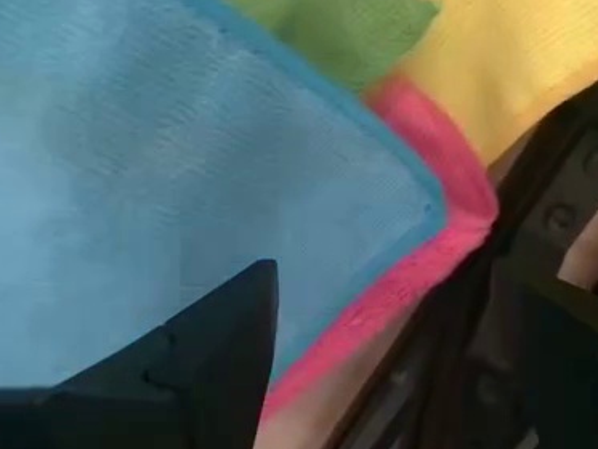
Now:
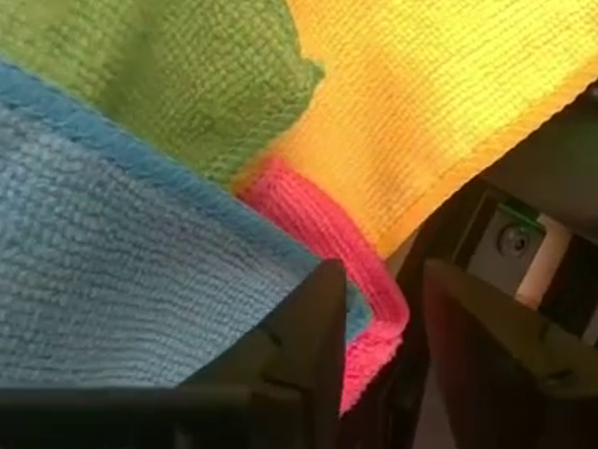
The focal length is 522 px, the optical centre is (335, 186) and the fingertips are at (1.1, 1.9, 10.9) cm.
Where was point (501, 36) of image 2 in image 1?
out of view
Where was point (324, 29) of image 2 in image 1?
out of view
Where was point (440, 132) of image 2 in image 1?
[539, 61]
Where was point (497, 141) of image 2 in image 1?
[589, 71]
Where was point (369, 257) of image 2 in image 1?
[471, 161]
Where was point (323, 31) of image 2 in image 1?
out of view
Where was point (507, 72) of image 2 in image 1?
out of view
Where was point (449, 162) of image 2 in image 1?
[545, 88]
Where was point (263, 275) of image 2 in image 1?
[380, 159]
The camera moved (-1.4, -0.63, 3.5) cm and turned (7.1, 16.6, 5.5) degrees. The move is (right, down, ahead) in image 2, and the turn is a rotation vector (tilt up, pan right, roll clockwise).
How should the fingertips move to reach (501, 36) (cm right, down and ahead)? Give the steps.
Match in image 1: out of view, so can't triangulate
Depth by eye ≈ 11.5 cm
Right of the camera = (x − centre x) × depth / focal length = (501 − 335) × 11.5 / 522 = 3.7 cm
Down from the camera = (y − centre y) × depth / focal length = (36 − 186) × 11.5 / 522 = -3.3 cm
From the fingertips = (right, down, depth) − fingertips = (3.7, -3.3, 11.5) − (1.1, 1.9, 10.9) = (2.6, -5.2, 0.6) cm
Between the fingers? no
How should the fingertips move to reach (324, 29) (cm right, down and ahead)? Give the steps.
Match in image 1: out of view, so can't triangulate
Depth by eye ≈ 11.9 cm
Right of the camera = (x − centre x) × depth / focal length = (324 − 335) × 11.9 / 522 = -0.3 cm
Down from the camera = (y − centre y) × depth / focal length = (29 − 186) × 11.9 / 522 = -3.6 cm
From the fingertips = (right, down, depth) − fingertips = (-0.3, -3.6, 11.9) − (1.1, 1.9, 10.9) = (-1.4, -5.5, 1.0) cm
Between the fingers? no
